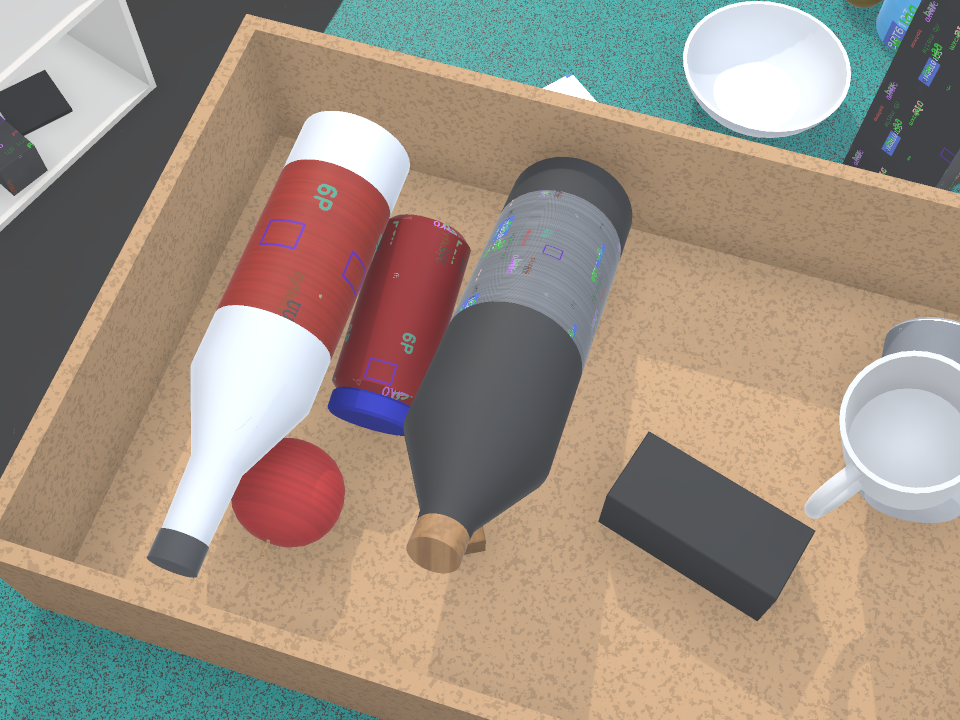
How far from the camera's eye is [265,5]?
219.4 centimetres

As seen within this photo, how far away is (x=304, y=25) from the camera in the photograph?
2.17m

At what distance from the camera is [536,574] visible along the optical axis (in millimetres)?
749

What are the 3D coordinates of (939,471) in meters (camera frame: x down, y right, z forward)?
(0.067, 0.278, 0.705)

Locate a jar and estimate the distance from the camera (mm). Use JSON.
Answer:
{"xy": [398, 322], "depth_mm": 748}

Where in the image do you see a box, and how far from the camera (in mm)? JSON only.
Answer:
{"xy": [705, 526], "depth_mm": 710}

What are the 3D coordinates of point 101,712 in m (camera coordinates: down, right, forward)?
(0.215, -0.231, 0.712)

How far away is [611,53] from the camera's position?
947 mm

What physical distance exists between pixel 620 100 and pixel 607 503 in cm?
35.7

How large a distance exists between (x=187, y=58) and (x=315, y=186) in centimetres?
154.3

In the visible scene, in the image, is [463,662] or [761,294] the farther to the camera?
[761,294]

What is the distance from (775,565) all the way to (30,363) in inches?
57.66

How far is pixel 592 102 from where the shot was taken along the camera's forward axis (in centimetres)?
77.3

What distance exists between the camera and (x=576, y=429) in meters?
0.80

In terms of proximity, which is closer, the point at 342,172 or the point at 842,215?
the point at 342,172

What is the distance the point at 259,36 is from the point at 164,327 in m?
0.21

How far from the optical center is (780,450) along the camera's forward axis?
789 mm

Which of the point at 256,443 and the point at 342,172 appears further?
the point at 342,172

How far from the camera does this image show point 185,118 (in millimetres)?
2074
